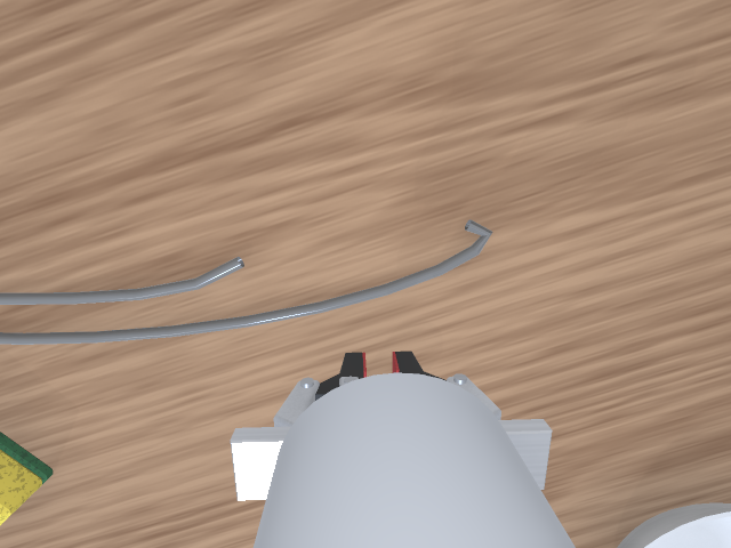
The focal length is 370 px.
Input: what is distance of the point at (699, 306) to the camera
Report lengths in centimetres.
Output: 18.6 cm
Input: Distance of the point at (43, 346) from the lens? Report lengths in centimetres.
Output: 17.9 cm
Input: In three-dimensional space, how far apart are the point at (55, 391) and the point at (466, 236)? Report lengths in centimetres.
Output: 21.6 cm
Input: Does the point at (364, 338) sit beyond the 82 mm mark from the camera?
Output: Yes
